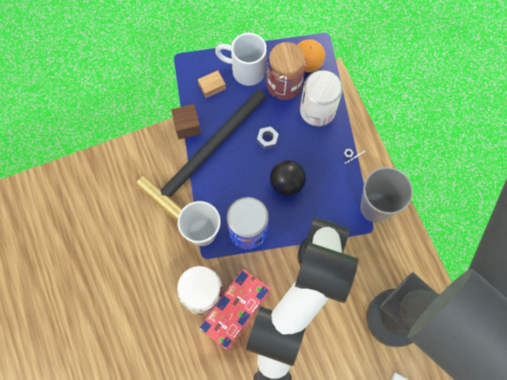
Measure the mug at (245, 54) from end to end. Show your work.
Actual span ≈ 9.8 cm
Edge pixels: (234, 40), (263, 77)
Span in the image = sqrt((263 - 234)^2 + (77 - 40)^2) = 47 px
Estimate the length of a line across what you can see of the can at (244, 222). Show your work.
Actual span ≈ 7.1 cm
Edge pixels: (227, 222), (267, 222)
Span in the image = 267 - 227 = 40 px
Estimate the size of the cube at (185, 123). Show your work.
Actual span ≈ 6.0 cm
Edge pixels: (182, 107), (189, 136)
Span in the image = sqrt((189 - 182)^2 + (136 - 107)^2) = 30 px
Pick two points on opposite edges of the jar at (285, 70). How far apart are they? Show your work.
Actual span ≈ 7.3 cm
Edge pixels: (267, 69), (304, 72)
Span in the image = sqrt((304 - 267)^2 + (72 - 69)^2) = 37 px
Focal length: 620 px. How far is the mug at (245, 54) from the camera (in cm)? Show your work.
Depth = focal length * actual span / span in the image = 620 * 9.8 / 47 = 129.3 cm
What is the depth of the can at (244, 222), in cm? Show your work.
Depth = focal length * actual span / span in the image = 620 * 7.1 / 40 = 110.0 cm
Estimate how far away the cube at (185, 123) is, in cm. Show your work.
Depth = focal length * actual span / span in the image = 620 * 6.0 / 30 = 124.0 cm
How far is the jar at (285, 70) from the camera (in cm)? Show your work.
Depth = focal length * actual span / span in the image = 620 * 7.3 / 37 = 122.3 cm
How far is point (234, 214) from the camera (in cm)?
110.6
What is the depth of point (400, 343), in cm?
111.5
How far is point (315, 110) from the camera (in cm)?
120.4
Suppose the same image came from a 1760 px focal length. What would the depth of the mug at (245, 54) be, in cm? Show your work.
Depth = focal length * actual span / span in the image = 1760 * 9.8 / 47 = 367.0 cm
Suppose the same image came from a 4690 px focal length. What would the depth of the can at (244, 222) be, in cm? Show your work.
Depth = focal length * actual span / span in the image = 4690 * 7.1 / 40 = 832.5 cm
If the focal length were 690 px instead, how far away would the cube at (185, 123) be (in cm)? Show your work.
Depth = focal length * actual span / span in the image = 690 * 6.0 / 30 = 138.0 cm
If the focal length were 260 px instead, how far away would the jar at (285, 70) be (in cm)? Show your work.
Depth = focal length * actual span / span in the image = 260 * 7.3 / 37 = 51.3 cm
